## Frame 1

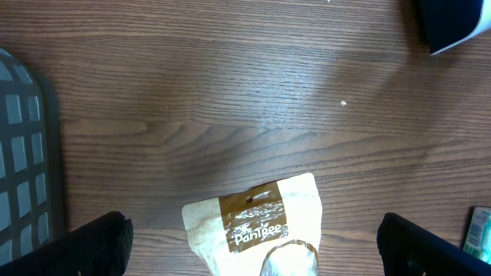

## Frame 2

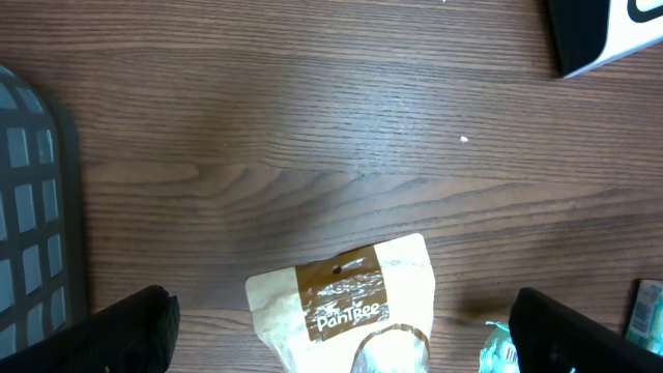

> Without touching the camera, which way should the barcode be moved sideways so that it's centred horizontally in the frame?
left
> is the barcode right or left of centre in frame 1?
right
